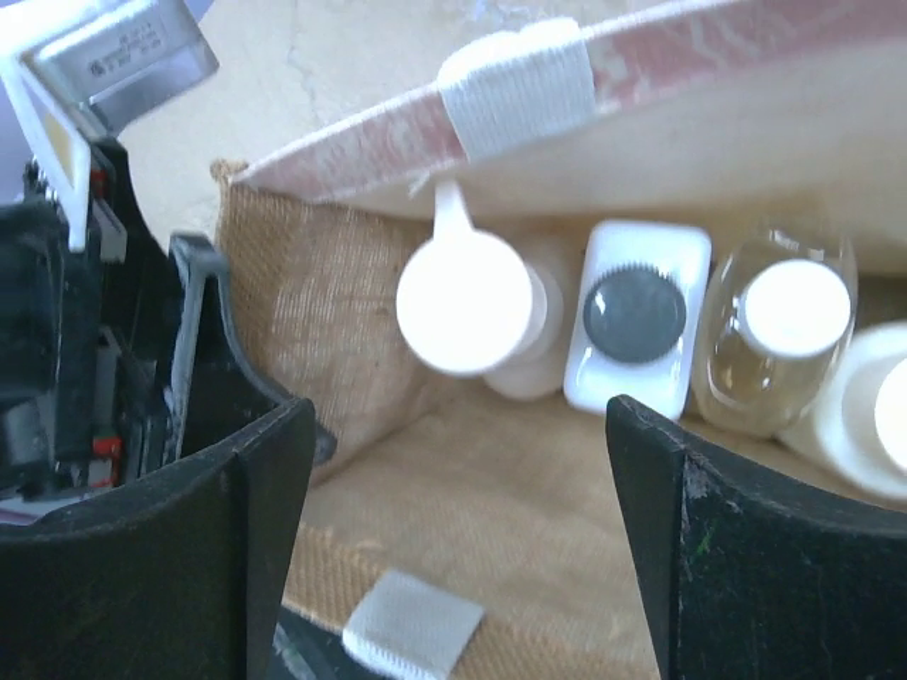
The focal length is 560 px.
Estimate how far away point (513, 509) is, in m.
0.261
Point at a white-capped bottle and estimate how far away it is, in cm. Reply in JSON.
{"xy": [852, 431], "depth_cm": 20.2}
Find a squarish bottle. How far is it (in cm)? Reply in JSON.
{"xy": [780, 308], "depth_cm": 17.4}
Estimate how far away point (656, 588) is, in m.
0.112
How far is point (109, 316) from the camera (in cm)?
17.6
